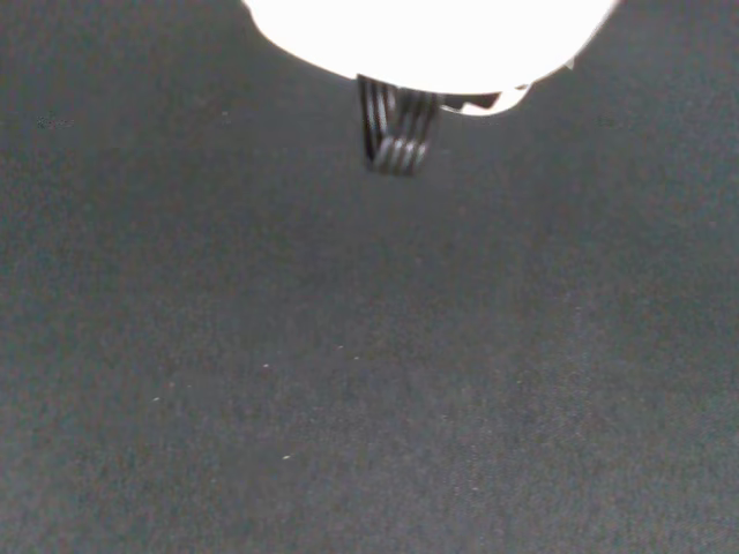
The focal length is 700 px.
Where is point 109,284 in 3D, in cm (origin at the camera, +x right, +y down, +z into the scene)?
(-8.2, 0.2, 22.1)

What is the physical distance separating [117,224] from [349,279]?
0.074 metres

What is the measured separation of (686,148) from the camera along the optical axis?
0.215 metres

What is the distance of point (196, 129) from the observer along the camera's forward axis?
0.723 ft

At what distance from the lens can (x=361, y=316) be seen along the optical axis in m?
0.218

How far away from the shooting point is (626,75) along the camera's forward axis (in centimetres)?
21.5

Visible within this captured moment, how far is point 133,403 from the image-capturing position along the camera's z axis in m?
0.221

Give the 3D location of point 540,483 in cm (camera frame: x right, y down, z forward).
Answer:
(5.1, 6.2, 21.6)

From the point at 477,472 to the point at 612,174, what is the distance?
0.100 metres

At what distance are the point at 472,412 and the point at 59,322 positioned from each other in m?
0.131

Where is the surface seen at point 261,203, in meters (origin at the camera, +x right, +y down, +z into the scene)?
(-0.035, -0.023, 0.220)

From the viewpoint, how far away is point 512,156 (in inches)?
8.53

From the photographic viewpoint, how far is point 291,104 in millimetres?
219

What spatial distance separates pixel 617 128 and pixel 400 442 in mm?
117

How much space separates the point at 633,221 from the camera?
215 millimetres

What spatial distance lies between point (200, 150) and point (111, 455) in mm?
99

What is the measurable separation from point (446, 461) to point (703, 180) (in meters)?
0.115

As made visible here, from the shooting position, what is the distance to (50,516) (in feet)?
0.728
